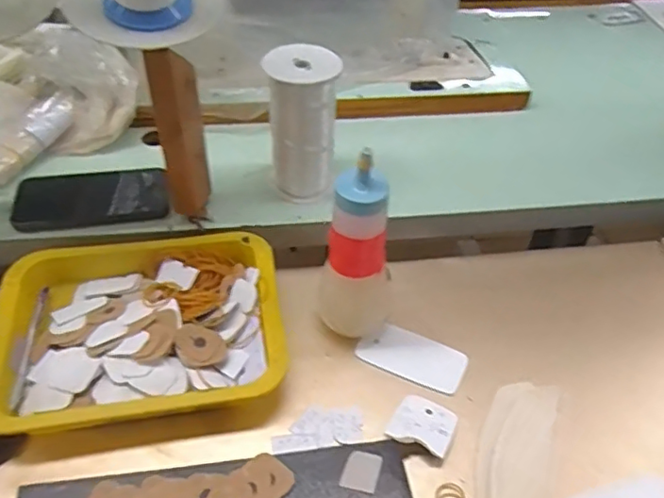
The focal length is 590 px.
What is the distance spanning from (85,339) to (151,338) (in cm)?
6.5

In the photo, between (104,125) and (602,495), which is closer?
(602,495)

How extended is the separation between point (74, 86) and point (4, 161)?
0.126 meters

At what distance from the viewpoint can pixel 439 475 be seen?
49.3 cm

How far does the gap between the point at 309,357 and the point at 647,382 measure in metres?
0.324

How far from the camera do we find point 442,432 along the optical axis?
512mm

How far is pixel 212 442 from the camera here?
509mm

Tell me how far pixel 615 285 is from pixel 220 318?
421 millimetres

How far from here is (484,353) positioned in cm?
57.4

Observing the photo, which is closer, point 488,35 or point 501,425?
point 501,425

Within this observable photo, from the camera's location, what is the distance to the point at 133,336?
0.541 meters

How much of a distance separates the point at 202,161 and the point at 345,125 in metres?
0.243

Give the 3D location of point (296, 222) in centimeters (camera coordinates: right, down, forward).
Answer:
(-4.0, -3.0, 66.2)

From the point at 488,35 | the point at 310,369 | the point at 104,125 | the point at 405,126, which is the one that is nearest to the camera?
the point at 310,369

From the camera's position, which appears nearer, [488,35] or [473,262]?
[473,262]

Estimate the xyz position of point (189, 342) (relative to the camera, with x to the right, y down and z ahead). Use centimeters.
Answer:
(-13.1, 8.6, 54.1)

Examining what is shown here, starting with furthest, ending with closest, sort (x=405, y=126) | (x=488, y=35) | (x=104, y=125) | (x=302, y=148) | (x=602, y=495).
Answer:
(x=488, y=35) → (x=405, y=126) → (x=104, y=125) → (x=302, y=148) → (x=602, y=495)

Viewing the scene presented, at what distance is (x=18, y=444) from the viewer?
1.616ft

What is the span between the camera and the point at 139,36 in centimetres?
49.2

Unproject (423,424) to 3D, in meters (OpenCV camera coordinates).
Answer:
(0.080, 0.154, 0.514)

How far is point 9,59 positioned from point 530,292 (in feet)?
2.251

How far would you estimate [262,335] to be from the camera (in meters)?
0.547

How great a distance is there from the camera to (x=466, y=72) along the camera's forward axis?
2.807 ft
